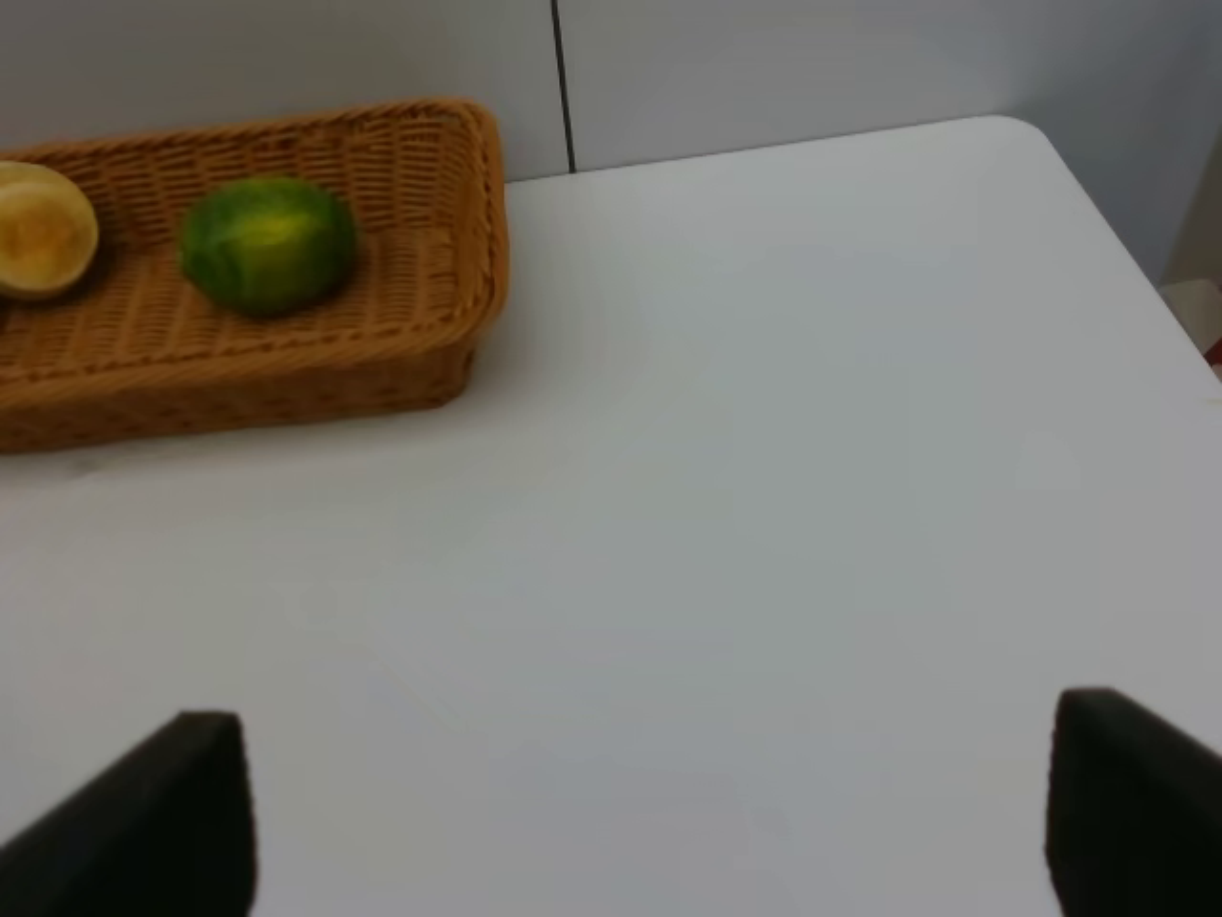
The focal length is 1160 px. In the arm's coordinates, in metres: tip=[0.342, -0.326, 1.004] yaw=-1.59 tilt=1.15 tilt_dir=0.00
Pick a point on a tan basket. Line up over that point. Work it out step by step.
Tan basket: at (134, 358)
Where the gripper would land: below the picture
Offset right in the picture ≈ -0.203 m
Offset up in the picture ≈ 0.314 m
Picture right, in the arm's axes = (cos(yaw), sin(yaw)) = (cos(-1.59), sin(-1.59)) = (-0.019, -1.000)
Picture up, in the arm's axes = (-sin(yaw), cos(yaw)) = (1.000, -0.019)
Move = offset right × picture right + offset up × picture up = -0.203 × (-0.019, -1.000) + 0.314 × (1.000, -0.019) = (0.318, 0.197) m
Goal = tip + move = (0.342, -0.326) + (0.318, 0.197) = (0.660, -0.129) m
Distance to move = √(0.318² + 0.197²) = 0.374 m
Lined up before the move (within 0.02 m)? 0.374 ≥ 0.02, so no
